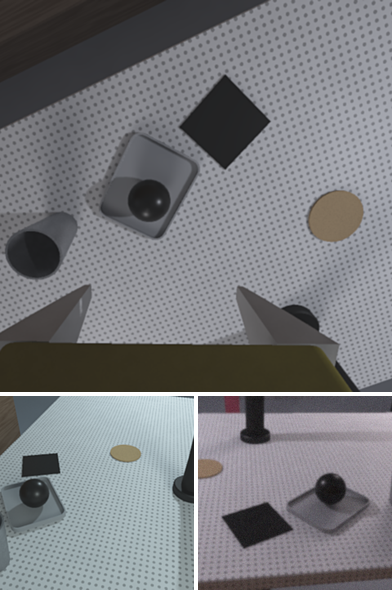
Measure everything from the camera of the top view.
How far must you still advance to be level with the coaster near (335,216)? 28.8 centimetres.
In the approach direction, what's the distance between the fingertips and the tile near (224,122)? 28.5 centimetres.
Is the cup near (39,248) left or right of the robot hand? Left.
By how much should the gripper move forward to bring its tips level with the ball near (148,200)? 21.6 centimetres.
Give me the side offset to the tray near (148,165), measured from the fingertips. 2.6 centimetres to the left.
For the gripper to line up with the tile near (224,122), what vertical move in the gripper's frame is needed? 9.7 centimetres up.
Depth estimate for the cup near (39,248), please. 39.3 centimetres.
